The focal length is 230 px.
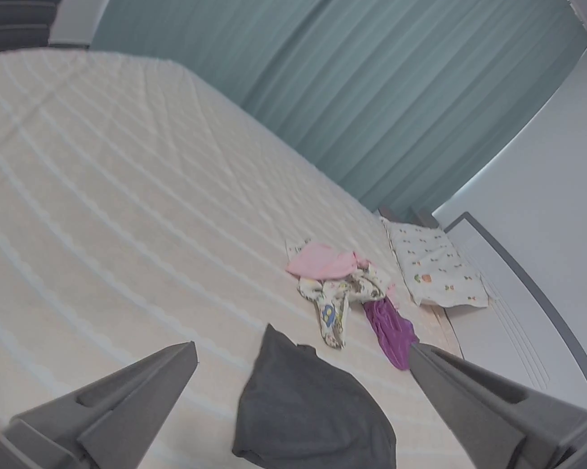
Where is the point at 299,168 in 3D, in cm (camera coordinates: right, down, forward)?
(2.9, -32.7, 113.6)

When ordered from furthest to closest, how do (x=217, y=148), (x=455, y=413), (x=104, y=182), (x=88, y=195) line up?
(x=217, y=148)
(x=104, y=182)
(x=88, y=195)
(x=455, y=413)

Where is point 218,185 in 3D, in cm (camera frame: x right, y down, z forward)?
(-19.8, -12.9, 59.7)

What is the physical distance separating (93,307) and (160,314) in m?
0.092

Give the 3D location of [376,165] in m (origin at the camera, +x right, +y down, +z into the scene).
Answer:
(0.602, -0.508, 1.606)

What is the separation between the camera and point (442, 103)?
1.293 metres

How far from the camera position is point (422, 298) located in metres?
0.873

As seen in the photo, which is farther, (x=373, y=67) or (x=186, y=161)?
(x=373, y=67)

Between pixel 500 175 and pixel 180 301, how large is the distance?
1881 millimetres

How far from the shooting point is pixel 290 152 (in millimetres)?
1237

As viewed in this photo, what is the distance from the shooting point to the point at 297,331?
0.435m

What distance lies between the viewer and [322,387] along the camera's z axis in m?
0.338

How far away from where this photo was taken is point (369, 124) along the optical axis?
1470 mm

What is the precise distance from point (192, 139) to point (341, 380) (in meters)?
0.748

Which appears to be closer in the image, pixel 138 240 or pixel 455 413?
pixel 455 413

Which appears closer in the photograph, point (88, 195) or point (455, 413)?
point (455, 413)

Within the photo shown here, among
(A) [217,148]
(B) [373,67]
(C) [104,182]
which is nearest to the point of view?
(C) [104,182]

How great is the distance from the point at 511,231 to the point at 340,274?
114.6cm

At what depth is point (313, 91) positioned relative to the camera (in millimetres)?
1424

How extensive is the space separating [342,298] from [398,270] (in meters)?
0.650

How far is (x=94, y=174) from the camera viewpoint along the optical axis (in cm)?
35.5

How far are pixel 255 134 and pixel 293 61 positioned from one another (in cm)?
73.2

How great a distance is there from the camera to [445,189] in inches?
62.95
